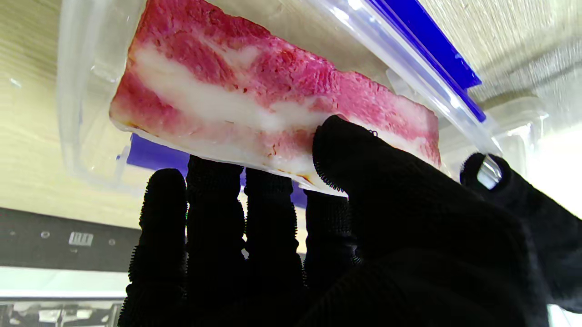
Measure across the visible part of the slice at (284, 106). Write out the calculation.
Physical size ≈ 5.2 cm
Endpoints: (261, 169), (305, 50)
Apparent size = √((305 − 261)² + (169 − 50)²) = 127 px
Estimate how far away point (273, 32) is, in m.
0.135
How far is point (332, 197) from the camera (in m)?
0.115
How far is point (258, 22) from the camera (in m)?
0.129
